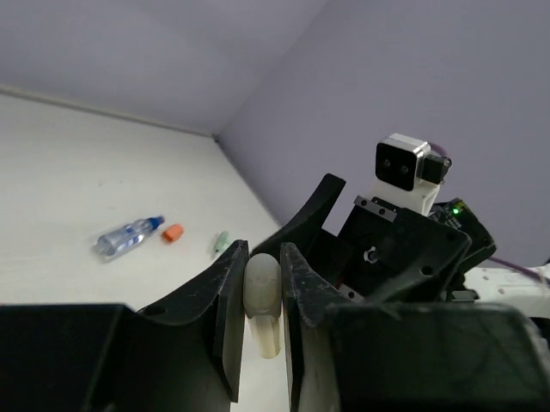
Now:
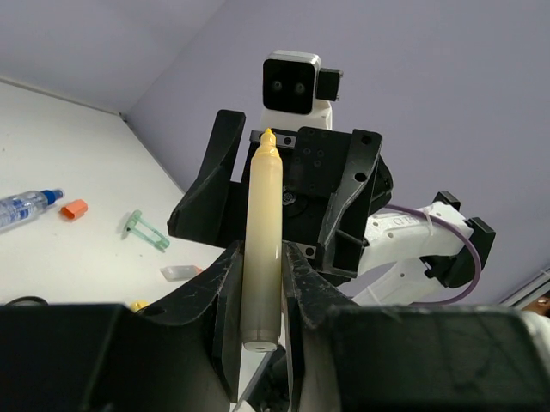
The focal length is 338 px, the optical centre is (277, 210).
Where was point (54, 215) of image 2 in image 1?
[157, 238]
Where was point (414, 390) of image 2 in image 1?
on the gripper
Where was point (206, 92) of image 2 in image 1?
[290, 113]
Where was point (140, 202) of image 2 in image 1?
[229, 224]
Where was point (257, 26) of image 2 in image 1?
[341, 46]
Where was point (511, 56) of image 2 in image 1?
out of view
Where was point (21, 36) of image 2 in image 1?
[137, 80]
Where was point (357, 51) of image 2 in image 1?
[449, 67]
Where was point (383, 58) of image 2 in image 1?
[479, 72]
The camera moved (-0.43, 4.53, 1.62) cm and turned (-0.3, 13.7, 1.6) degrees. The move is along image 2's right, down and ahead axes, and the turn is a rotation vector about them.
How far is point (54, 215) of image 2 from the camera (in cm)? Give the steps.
Same point in image 1: (157, 238)
Lens distortion: small
Without the rotation = (157, 238) rotated by (0.3, -13.7, -1.6) degrees = (56, 245)
Parallax in y = 245 − 215 = 30 px
Pixels from centre = 245 − 210 = 35 px
Depth = (focal length × move down − pixels from centre × move ahead) ÷ parallax = (338 × 4.53 − 35 × 1.62) ÷ 30 = (1531.14 − 56.7) ÷ 30 = 1474.44 ÷ 30 = 49.1 cm
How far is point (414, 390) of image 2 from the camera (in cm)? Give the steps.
Same point in image 1: it moves with the camera, so can't triangulate
Depth ≈ 2.9 cm
